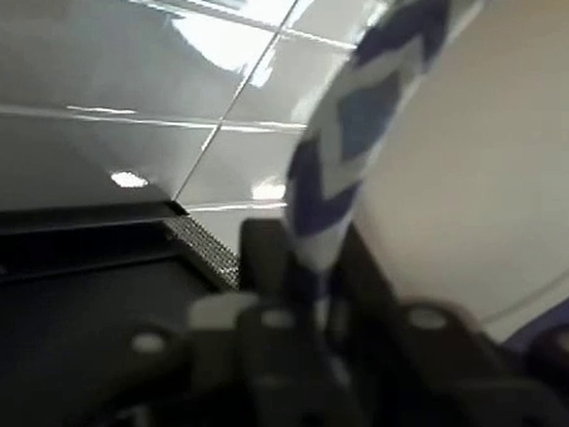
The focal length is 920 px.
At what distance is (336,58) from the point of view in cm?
98.2

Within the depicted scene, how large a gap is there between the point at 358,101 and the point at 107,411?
0.053 meters

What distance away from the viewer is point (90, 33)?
625 mm

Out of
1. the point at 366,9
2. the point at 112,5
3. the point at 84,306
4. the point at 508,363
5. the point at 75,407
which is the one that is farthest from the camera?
the point at 366,9

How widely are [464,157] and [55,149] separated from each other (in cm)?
53.7

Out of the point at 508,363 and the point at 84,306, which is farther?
the point at 84,306

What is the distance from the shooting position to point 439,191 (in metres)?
0.182

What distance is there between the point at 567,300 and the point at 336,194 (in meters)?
0.080

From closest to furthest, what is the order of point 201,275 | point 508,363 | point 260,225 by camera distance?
point 508,363
point 260,225
point 201,275

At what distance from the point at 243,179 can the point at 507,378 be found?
879 mm

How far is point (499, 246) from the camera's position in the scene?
19.1 centimetres

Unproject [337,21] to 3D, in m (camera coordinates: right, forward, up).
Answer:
(0.051, 0.928, 0.191)

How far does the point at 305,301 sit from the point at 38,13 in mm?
482

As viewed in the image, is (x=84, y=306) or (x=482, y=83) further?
(x=84, y=306)

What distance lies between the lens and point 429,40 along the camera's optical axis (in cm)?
12.2

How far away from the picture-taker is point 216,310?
0.138 metres

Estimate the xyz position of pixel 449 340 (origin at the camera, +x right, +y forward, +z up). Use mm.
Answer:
(21, 127, -17)

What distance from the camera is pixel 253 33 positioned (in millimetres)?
811

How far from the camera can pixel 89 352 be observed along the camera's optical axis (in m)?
0.115

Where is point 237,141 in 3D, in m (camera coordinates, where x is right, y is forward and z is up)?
(-0.048, 0.920, 0.072)

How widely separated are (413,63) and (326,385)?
0.044 meters

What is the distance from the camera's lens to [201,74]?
0.783 metres
